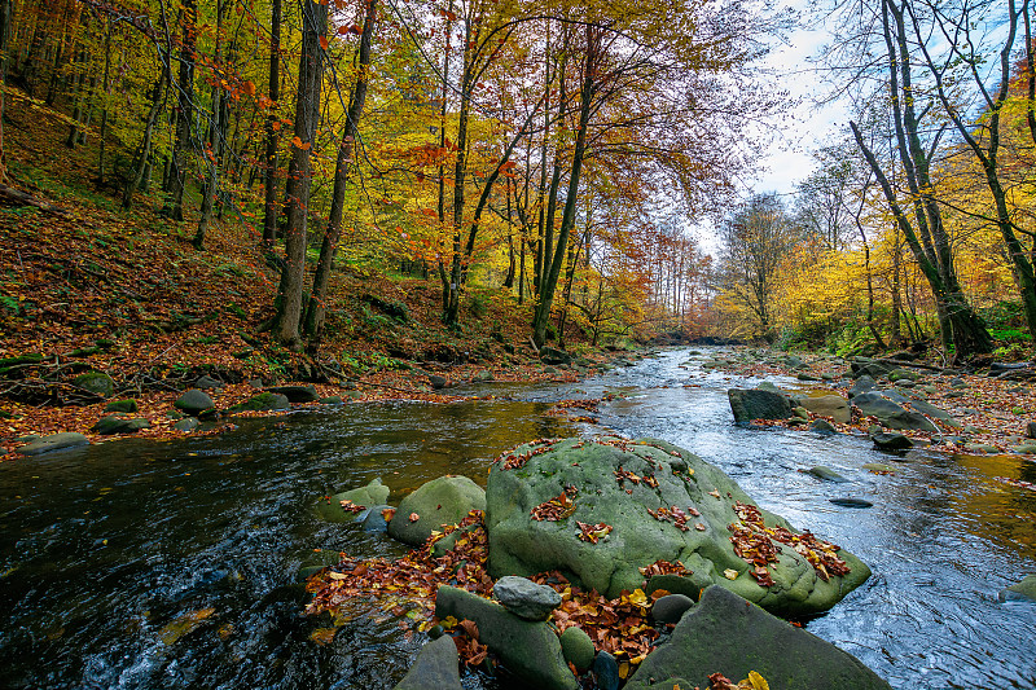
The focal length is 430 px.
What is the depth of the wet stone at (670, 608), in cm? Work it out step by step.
Edges: (652, 605), (693, 605)
Real size ≈ 24.9 cm
Apparent size = 693 − 652 = 41 px
Distance from the camera = focal length × real size ÷ apparent size = 430 × 24.9 ÷ 41 = 261.1 cm
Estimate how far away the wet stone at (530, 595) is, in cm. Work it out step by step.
Edges: (493, 584), (557, 607)
Real size ≈ 38.7 cm
Apparent size = √((557 − 493)² + (607 − 584)²) = 68 px
Distance from the camera = focal length × real size ÷ apparent size = 430 × 38.7 ÷ 68 = 244.7 cm
